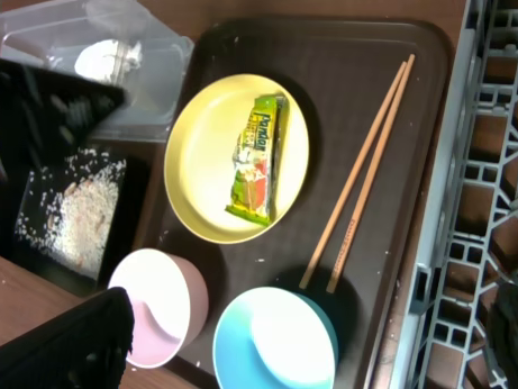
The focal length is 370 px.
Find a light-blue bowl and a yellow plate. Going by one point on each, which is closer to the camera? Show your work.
Light-blue bowl: pixel (276, 338), depth ≈ 35.6 cm
Yellow plate: pixel (211, 123), depth ≈ 43.1 cm
Comparison: 35.6 < 43.1
Closer to the camera: light-blue bowl
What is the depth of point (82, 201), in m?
0.501
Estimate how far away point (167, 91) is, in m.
0.434
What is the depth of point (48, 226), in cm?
52.8
